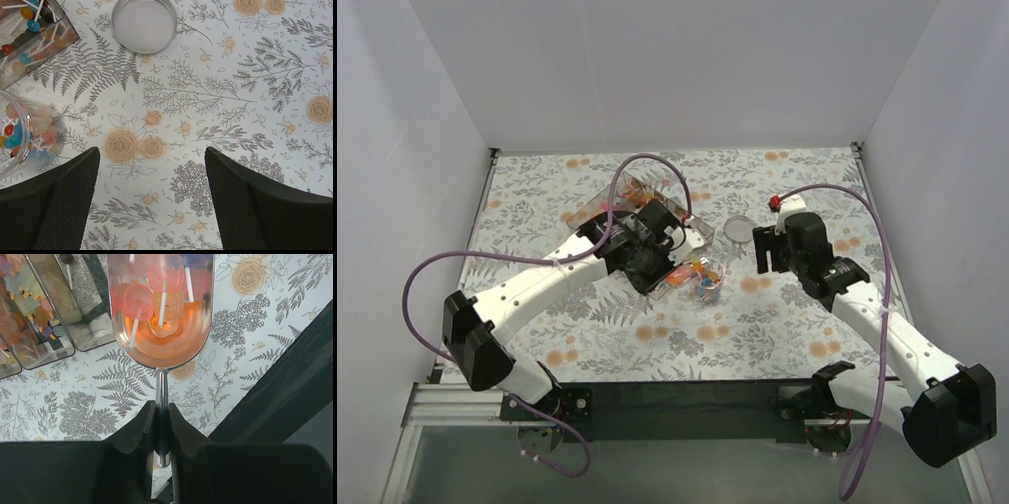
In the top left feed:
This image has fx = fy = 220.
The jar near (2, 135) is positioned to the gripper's left.
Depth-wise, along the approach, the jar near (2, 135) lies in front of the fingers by 3.2 in.
